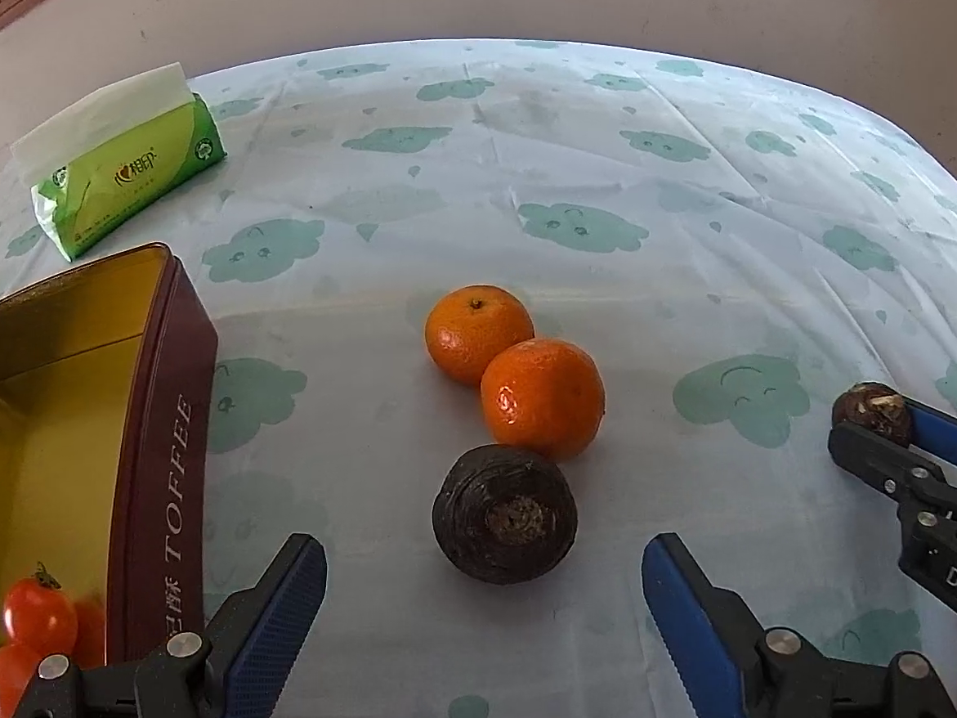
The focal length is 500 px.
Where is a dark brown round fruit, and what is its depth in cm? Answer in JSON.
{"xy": [505, 506], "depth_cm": 13.0}
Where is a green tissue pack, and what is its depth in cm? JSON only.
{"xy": [132, 141], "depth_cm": 22.7}
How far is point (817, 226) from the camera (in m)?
0.265
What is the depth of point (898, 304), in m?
0.227
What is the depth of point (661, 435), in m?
0.177
